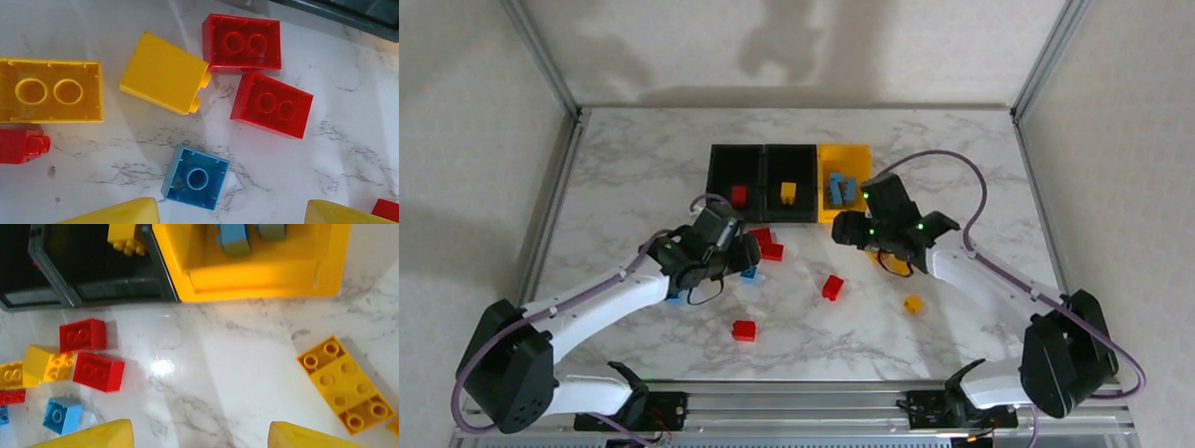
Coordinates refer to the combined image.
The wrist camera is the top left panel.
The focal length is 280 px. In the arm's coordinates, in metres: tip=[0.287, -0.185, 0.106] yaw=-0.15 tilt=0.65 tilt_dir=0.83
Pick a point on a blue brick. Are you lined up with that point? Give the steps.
Blue brick: pixel (196, 178)
Going straight down, the gripper lands at: (182, 176)
Offset right in the image ≈ 0.008 m
Offset up in the image ≈ -0.002 m
Image right, in the arm's axes = (cos(yaw), sin(yaw)) = (cos(-0.15), sin(-0.15)) = (0.989, -0.149)
Image up, in the arm's axes = (-sin(yaw), cos(yaw)) = (0.149, 0.989)
Move = offset right × image right + offset up × image up = 0.008 × (0.989, -0.149) + (-0.002) × (0.149, 0.989) = (0.008, -0.003) m
New position = tip + move = (0.287, -0.185) + (0.008, -0.003) = (0.295, -0.188) m
Length of the move = √(0.008² + (-0.003)²) = 0.009 m
Lined up (within 0.02 m)? 0.009 < 0.02, so yes
